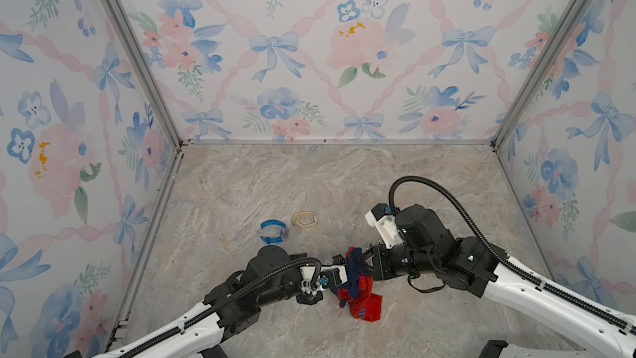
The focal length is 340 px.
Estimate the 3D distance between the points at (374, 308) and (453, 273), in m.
0.382
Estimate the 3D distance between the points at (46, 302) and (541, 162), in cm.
132.0
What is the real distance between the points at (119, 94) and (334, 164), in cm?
68.0
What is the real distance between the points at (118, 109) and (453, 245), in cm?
90.7
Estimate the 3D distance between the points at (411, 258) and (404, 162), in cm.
62.2
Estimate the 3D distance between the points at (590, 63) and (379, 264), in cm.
76.2
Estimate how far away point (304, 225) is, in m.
1.012
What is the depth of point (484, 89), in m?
1.109
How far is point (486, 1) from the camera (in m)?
0.892
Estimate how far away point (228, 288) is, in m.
0.602
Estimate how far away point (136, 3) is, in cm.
88.6
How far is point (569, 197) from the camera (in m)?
0.927
